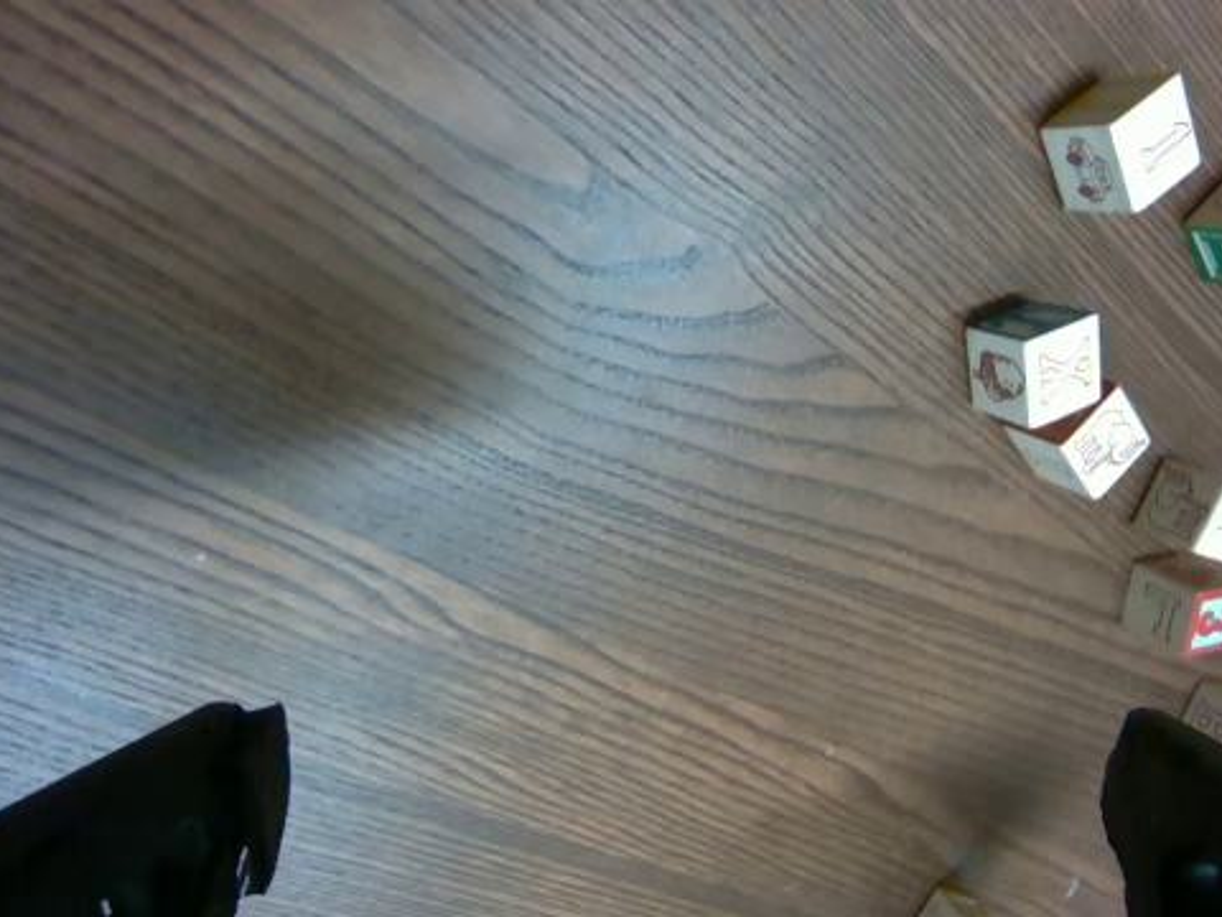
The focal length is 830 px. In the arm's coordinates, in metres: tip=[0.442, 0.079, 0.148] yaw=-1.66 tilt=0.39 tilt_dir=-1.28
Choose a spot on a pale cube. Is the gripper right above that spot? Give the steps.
Pale cube: at (1116, 138)
Going straight down, the gripper lands at: (466, 416)
Offset right in the picture ≈ 0.194 m
Offset up in the picture ≈ 0.079 m
Picture right, in the arm's axes = (cos(yaw), sin(yaw)) = (cos(-1.66), sin(-1.66)) = (-0.089, -0.996)
Picture up, in the arm's axes = (-sin(yaw), cos(yaw)) = (0.996, -0.089)
Move = offset right × picture right + offset up × picture up = 0.194 × (-0.089, -0.996) + 0.079 × (0.996, -0.089) = (0.061, -0.200) m
Target = tip + move = (0.442, 0.079) + (0.061, -0.200) = (0.503, -0.121) m
Length of the move = √(0.061² + (-0.200)²) = 0.209 m
Lined up (within 0.02 m)? 0.209 ≥ 0.02, so no
